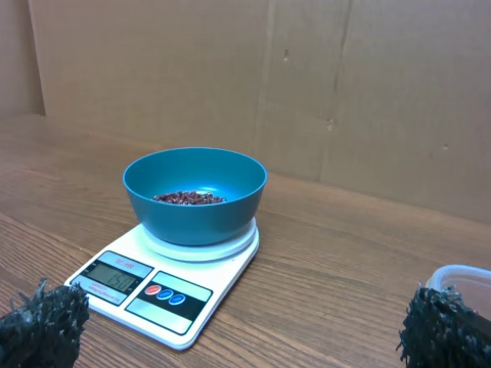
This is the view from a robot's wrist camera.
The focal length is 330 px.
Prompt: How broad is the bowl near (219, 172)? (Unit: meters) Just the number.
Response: 0.137

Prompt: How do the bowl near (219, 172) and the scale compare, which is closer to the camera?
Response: scale

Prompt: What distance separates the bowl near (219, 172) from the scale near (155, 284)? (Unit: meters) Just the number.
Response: 0.187

